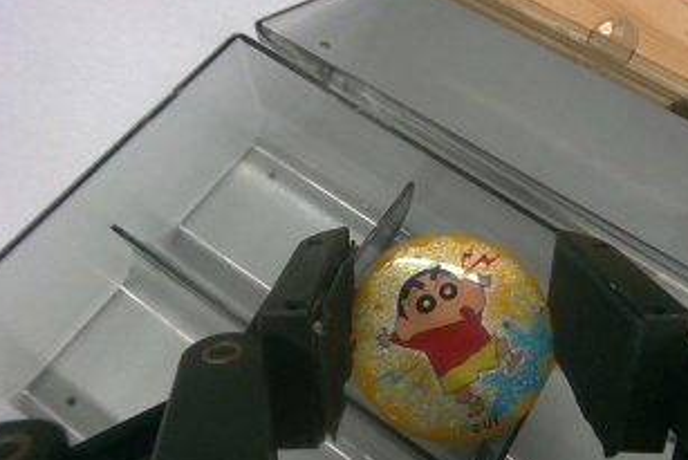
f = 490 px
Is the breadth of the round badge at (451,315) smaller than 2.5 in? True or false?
True
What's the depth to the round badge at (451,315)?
88 mm.
